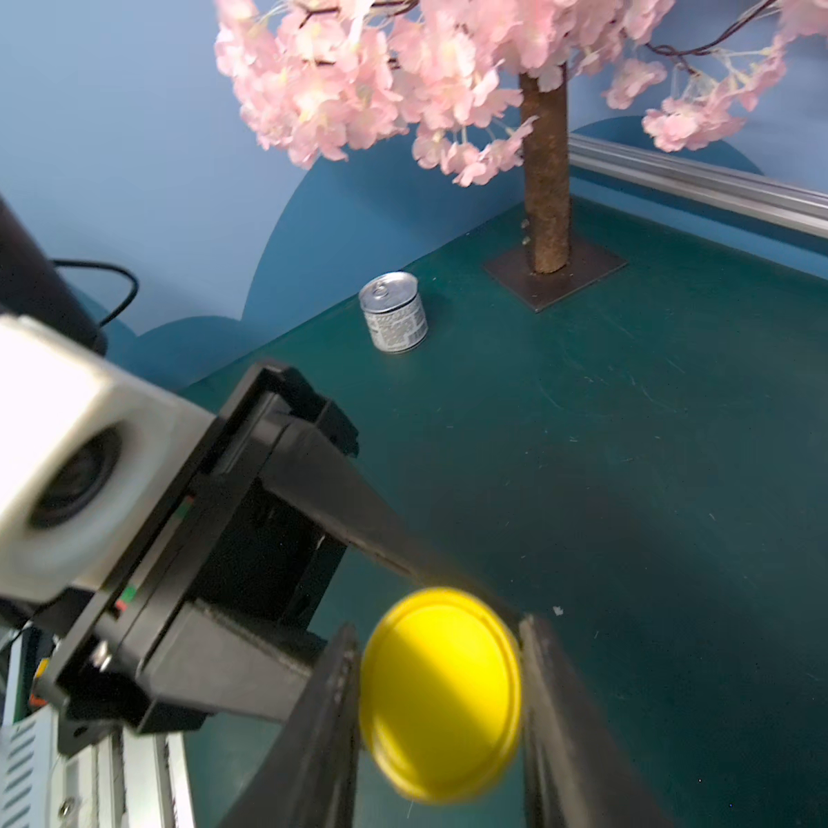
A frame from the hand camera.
Operator: Along its longest axis, how long is the tin can at x=392, y=303? Use cm. A rough figure will do. Number only.
Robot: 10
Operator: Given the tin can at x=392, y=303 and the yellow lid at x=442, y=688, return the one closer to the camera.
Robot: yellow lid
Operator: How wide should I open the fingers to get around the tin can at x=392, y=303? Use cm. A rough figure will do. Number only.
Robot: 7
Operator: Can you estimate how far the tin can at x=392, y=303 is from the yellow lid at x=442, y=688? Use cm. A rough figure will do. Number only.
Robot: 49
